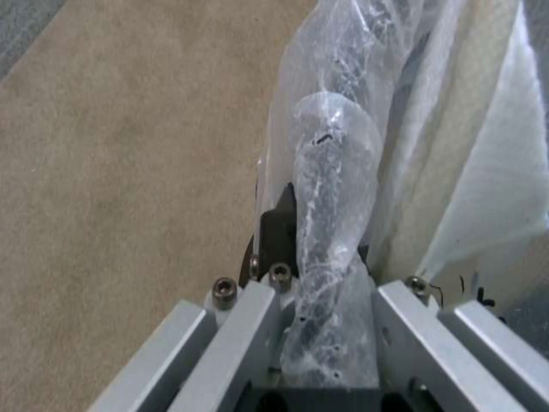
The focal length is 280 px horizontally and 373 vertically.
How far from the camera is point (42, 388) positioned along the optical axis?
1.174 ft

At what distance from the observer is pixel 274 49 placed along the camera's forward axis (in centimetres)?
71.8

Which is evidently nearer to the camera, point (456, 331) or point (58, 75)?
point (456, 331)

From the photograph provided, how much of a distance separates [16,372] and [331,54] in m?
0.49

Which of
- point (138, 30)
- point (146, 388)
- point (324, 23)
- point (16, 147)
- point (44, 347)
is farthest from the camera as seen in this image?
point (138, 30)

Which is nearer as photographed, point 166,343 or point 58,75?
point 166,343

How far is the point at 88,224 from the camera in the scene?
1.498 ft

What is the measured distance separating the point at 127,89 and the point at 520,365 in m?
0.68

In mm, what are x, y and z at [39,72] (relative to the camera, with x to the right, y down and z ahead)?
(-499, -211, 573)

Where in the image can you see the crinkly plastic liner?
(329, 229)

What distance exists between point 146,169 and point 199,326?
0.50 m

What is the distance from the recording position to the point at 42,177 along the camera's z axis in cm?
47.9

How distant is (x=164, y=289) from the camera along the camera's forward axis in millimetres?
435

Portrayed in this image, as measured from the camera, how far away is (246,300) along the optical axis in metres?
0.09

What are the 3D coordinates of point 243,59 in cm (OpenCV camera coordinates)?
(-7.8, -27.5, 68.6)

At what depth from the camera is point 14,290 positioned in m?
0.40

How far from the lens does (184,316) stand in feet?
0.26

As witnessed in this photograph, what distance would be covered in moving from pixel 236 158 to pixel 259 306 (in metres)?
0.49
